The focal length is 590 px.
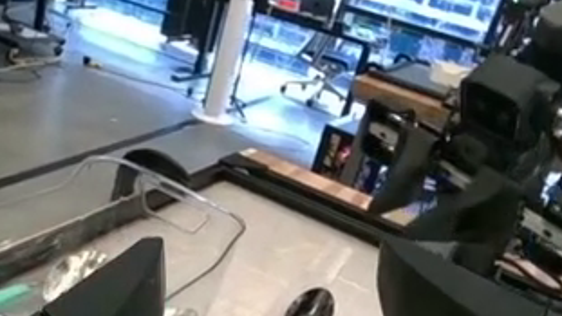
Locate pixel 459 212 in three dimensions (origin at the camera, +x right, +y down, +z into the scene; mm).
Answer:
(119, 37, 408)

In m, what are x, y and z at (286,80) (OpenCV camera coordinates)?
(0.027, -0.623, 4.741)

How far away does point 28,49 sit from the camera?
12.930ft

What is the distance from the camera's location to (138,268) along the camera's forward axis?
0.290 feet

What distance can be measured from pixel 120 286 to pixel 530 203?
39.3 cm

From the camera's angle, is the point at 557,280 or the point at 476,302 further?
the point at 557,280

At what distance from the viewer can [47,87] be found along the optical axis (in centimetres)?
367.1

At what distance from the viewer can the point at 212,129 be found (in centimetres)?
372.0

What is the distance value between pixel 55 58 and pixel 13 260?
4.13 m

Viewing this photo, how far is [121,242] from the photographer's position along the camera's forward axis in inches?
23.08

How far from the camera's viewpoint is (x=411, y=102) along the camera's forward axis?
1.99 m

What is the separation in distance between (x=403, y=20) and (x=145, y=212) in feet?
13.54

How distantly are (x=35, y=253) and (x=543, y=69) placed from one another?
0.45 meters

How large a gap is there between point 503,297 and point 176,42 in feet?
16.97

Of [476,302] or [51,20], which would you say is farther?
[51,20]

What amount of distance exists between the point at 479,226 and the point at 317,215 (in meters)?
0.43

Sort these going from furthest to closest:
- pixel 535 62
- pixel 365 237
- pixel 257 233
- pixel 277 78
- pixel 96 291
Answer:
pixel 277 78 > pixel 365 237 > pixel 257 233 > pixel 535 62 > pixel 96 291

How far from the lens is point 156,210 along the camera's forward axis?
638 millimetres

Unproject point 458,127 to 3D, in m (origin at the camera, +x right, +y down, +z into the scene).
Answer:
(0.129, -0.023, 0.449)

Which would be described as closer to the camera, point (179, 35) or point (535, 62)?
point (535, 62)

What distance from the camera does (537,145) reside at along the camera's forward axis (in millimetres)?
429

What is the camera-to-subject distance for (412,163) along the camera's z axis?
0.44m

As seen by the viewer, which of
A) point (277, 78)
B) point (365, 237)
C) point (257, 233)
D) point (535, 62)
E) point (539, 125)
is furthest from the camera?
point (277, 78)
